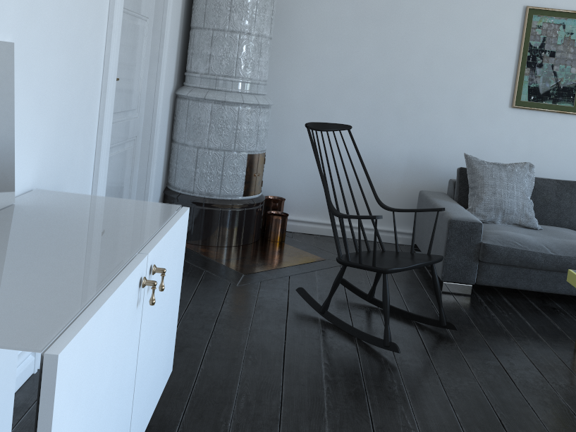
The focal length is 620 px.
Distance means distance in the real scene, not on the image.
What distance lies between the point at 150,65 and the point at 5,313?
5389mm

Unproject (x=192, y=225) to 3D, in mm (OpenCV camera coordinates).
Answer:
(-663, 63, 4415)

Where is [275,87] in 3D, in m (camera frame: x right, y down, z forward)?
(-0.10, -1.02, 4.87)

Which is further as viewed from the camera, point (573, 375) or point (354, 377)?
point (573, 375)

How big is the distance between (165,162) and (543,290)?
2690mm

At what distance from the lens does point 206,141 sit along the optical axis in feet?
14.1

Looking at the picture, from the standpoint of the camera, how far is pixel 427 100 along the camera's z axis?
4.87m

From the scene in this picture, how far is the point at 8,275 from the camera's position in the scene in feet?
27.2

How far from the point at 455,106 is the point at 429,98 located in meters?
0.23

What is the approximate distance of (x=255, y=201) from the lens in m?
4.55

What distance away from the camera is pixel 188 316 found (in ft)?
10.5

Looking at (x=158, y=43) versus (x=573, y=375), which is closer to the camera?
(x=573, y=375)

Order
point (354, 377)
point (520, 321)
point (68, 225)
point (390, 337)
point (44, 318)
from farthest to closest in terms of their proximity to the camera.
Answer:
point (68, 225) > point (44, 318) > point (520, 321) > point (390, 337) > point (354, 377)

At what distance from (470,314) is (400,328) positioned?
1.84 feet

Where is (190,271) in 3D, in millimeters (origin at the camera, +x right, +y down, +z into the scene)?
(-587, 330, 3872)

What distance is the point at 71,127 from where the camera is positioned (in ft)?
8.31

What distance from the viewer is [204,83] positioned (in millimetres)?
4288

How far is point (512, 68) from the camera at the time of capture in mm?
4797

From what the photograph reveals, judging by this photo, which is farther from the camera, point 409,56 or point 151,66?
point 409,56

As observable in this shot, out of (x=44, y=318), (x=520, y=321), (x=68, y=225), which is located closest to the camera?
(x=520, y=321)

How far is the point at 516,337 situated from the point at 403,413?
1.19 meters

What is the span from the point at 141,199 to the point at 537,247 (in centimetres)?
254

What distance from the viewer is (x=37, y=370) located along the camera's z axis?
1098 millimetres
